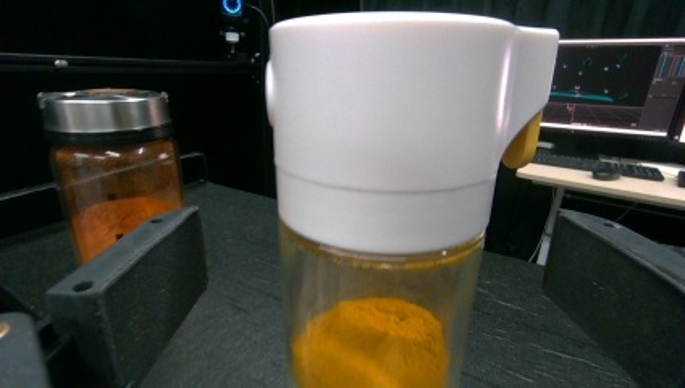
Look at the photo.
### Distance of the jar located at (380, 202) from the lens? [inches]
Along the camera's viewing axis, the jar located at (380, 202) is 2.9 in out.

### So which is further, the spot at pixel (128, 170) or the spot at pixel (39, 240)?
Of the spot at pixel (128, 170) and the spot at pixel (39, 240), the one with the larger depth is the spot at pixel (39, 240).

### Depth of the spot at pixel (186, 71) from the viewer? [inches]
Relative to the camera, the spot at pixel (186, 71) sits at a depth of 40.9 in.

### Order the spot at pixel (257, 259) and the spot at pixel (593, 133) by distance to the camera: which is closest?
Between the spot at pixel (257, 259) and the spot at pixel (593, 133), the lens is nearest to the spot at pixel (257, 259).

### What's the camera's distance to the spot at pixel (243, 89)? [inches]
The spot at pixel (243, 89) sits 48.6 in from the camera.

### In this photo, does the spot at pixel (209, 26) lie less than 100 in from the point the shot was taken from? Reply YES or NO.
YES

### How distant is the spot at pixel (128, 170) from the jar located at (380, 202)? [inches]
Measured in 3D, the distance from the jar located at (380, 202) to the spot at pixel (128, 170) is 5.4 in.

